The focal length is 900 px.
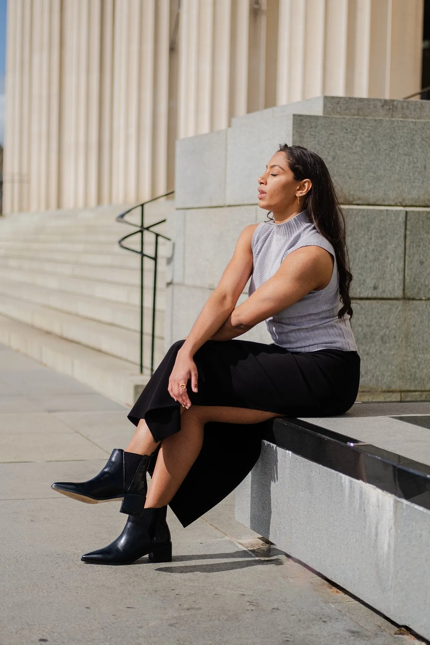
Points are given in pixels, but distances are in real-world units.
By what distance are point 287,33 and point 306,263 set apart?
283 inches

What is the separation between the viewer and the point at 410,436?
3674 mm

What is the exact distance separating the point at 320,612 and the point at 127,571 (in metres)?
0.85

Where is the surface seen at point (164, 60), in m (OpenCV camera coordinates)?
(-1.08, -5.59, 19.33)

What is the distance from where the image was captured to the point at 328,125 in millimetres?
5785

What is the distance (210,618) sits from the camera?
328 centimetres

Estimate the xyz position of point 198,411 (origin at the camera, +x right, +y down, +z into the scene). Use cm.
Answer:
(-7, 38, 381)

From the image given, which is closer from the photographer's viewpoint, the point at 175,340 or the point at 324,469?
the point at 324,469

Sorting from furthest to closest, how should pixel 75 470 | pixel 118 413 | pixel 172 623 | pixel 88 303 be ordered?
1. pixel 88 303
2. pixel 118 413
3. pixel 75 470
4. pixel 172 623

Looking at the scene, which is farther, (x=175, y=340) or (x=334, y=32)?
(x=334, y=32)

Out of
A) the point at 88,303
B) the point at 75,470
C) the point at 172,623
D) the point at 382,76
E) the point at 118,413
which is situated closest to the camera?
the point at 172,623

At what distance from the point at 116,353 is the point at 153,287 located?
1.43 m

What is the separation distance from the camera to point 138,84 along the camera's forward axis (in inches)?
765

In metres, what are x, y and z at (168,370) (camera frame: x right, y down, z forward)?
(-0.19, 0.20, 3.79)

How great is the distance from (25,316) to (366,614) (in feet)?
37.2

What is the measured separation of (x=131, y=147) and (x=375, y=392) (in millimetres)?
14621

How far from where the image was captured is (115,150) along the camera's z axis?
20.2 meters

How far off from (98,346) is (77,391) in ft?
5.46

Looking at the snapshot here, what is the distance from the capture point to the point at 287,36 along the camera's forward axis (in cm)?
1040

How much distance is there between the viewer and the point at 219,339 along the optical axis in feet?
13.2

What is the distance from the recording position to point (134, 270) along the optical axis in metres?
12.3

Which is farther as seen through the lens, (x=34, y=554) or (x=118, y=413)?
(x=118, y=413)

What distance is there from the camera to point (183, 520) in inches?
158
